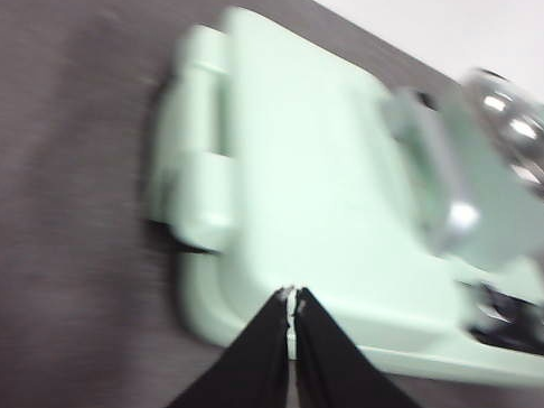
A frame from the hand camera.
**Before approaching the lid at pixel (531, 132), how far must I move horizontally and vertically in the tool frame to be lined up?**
Right by 0.187 m, down by 0.032 m.

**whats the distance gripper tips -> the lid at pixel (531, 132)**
Approximately 0.342 m.

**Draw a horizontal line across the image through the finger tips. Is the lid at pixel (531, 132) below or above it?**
Above.

